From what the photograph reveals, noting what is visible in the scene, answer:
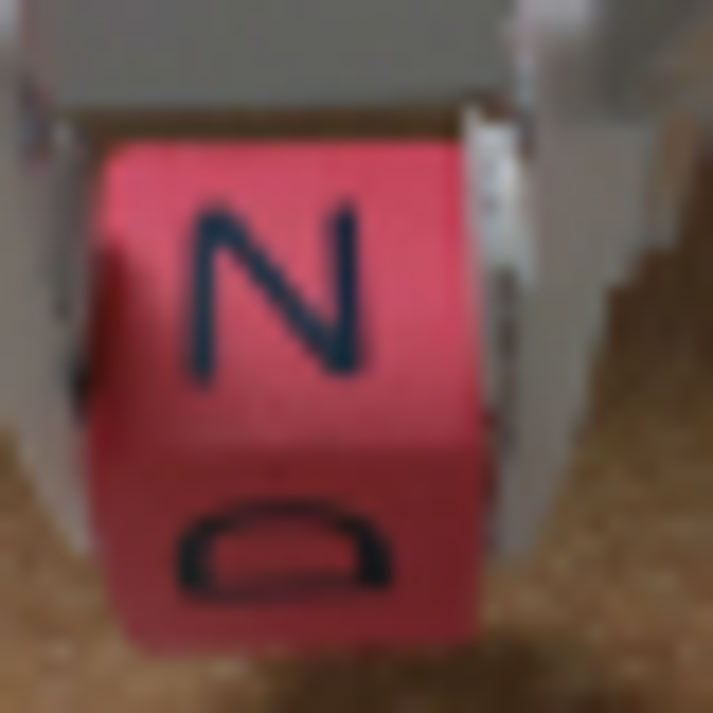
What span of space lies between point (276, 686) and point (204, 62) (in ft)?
0.969

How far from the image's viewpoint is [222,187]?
0.643ft

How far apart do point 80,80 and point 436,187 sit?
0.983 feet

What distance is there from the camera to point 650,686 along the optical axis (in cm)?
20.4

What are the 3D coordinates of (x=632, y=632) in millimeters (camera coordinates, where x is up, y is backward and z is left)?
(-32, -214, -32)

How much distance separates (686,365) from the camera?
11.36 inches

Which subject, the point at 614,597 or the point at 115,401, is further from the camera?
the point at 614,597

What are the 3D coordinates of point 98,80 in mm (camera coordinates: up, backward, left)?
(70, -480, 65)

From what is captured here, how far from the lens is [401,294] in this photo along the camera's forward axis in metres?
0.186

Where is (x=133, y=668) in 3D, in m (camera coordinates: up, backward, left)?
(-0.036, -0.214, 0.026)

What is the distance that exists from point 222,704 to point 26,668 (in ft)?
0.083

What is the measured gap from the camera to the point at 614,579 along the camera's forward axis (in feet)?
0.742

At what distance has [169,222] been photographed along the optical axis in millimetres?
193

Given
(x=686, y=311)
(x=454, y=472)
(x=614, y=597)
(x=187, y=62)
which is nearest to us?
(x=454, y=472)

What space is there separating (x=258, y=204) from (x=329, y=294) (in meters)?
0.014

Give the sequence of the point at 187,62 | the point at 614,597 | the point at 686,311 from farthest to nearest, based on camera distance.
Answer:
the point at 187,62
the point at 686,311
the point at 614,597

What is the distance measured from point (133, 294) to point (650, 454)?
9.7 centimetres

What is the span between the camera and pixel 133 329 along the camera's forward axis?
0.607ft

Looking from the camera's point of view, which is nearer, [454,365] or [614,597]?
[454,365]

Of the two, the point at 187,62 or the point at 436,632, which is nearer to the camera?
the point at 436,632

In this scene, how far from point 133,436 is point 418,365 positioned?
0.028 metres

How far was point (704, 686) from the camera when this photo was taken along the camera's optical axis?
0.666 feet

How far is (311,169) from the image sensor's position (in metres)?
0.197
